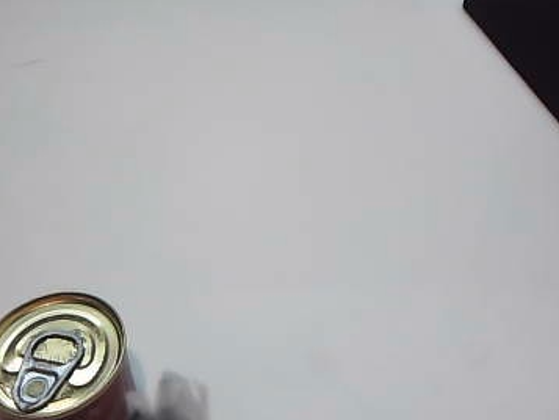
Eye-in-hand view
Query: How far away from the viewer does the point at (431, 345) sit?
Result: 31.2 cm
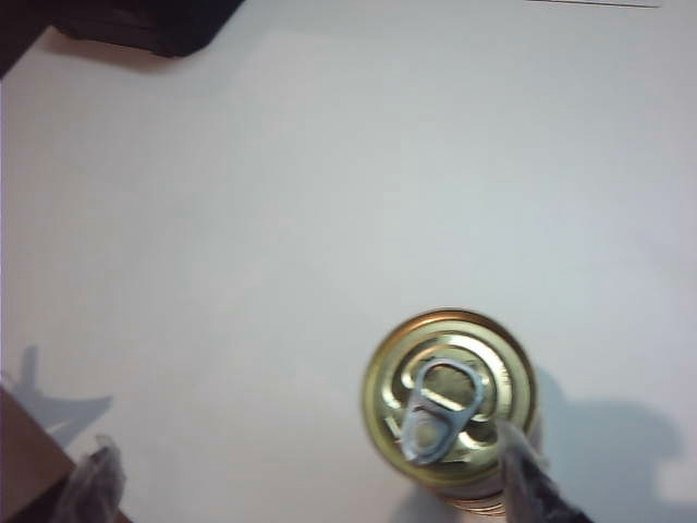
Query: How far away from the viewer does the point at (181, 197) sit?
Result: 52.0 cm
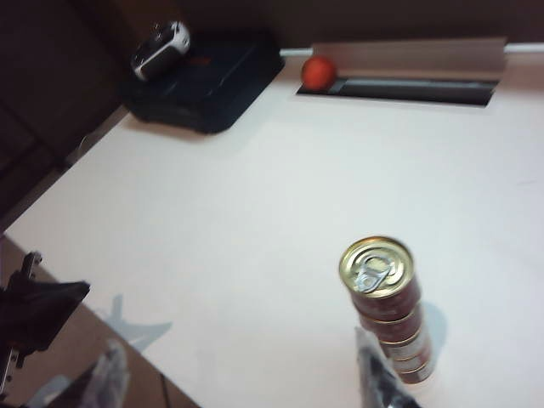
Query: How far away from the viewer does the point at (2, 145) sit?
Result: 215.3 cm
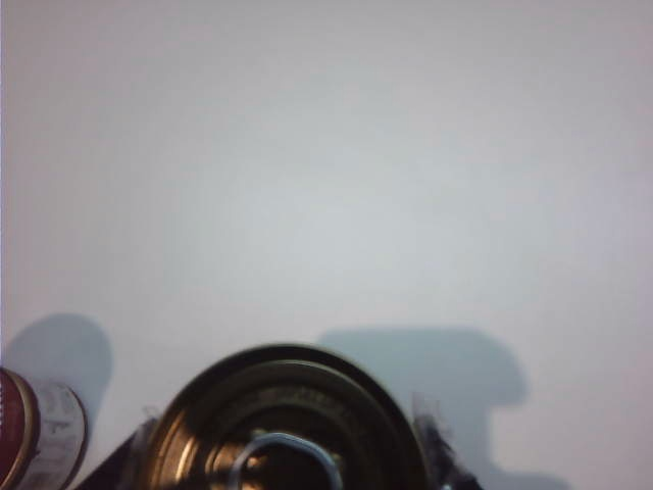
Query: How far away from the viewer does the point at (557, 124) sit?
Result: 22.8 cm
